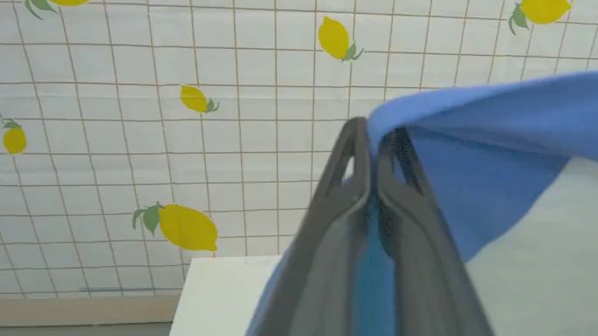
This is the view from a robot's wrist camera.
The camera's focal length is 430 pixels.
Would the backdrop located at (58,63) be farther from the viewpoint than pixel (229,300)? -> No.
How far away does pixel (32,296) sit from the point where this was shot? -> 75.5cm.
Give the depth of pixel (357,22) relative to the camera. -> 52.3cm.
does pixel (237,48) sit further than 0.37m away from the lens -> Yes.
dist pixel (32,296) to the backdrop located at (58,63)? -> 40.7cm.
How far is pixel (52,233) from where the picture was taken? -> 68.7cm.
